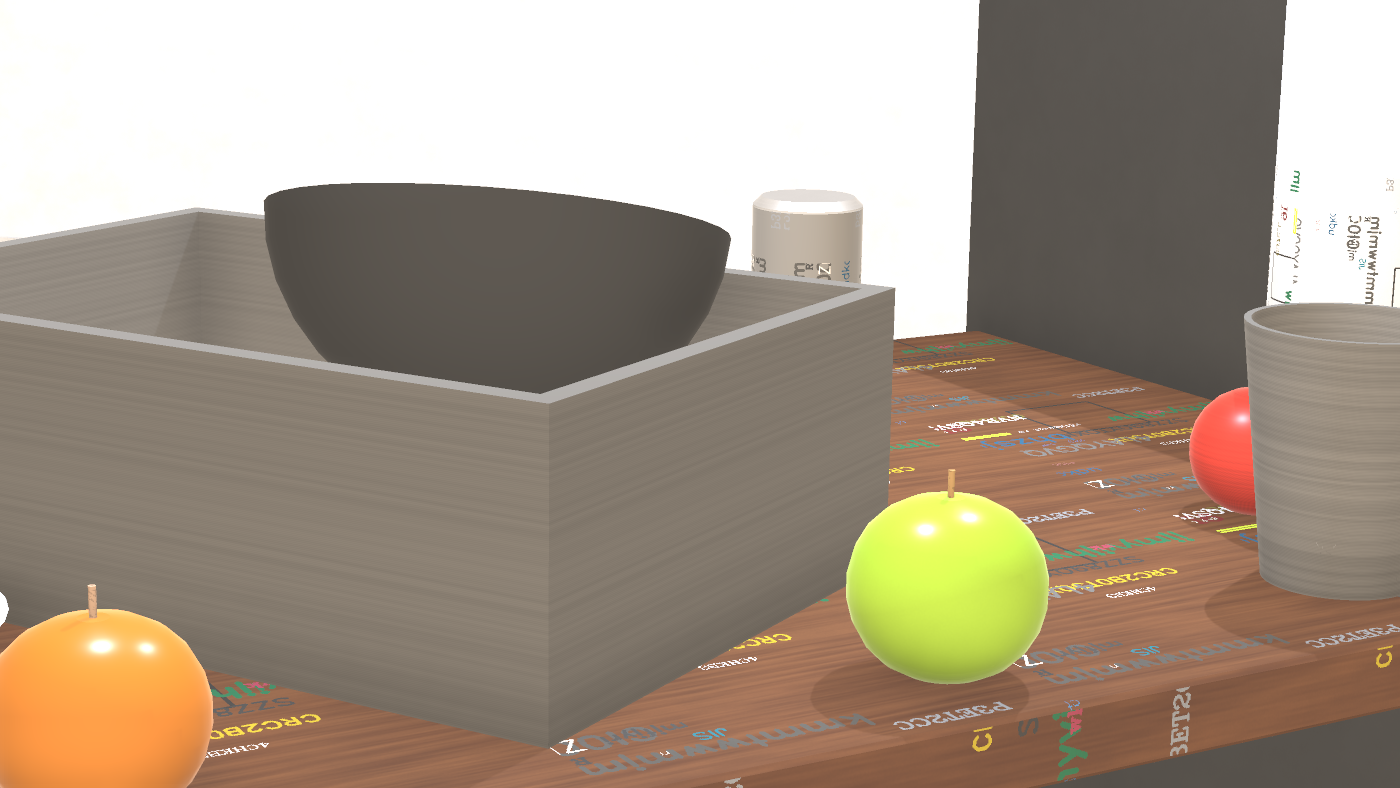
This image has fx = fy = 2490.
Q: depth of the bowl at (489, 280)
A: About 36.4 in.
Q: Identify whichever of the surface at (457, 537) and the surface at (892, 491) lies farther from the camera.
A: The surface at (892, 491).
Q: How far is the cup at (1326, 447) to the bowl at (489, 280)?
A: About 13.6 in.
Q: How far off is the cup at (1326, 447) from whoever took this picture?
A: About 39.6 in.
Q: Kindly provide the distance between the surface at (1273, 164) and the surface at (120, 29).
A: About 99.7 in.
Q: Is it the case that the surface at (665, 508) is closer to the camera than the surface at (1273, 164)? Reply YES or NO.
A: YES.
Q: Give the depth of the surface at (89, 57) relative to the camera.
A: About 140.2 in.
Q: From the surface at (457, 537), how far is the surface at (892, 491)?
A: About 14.8 in.
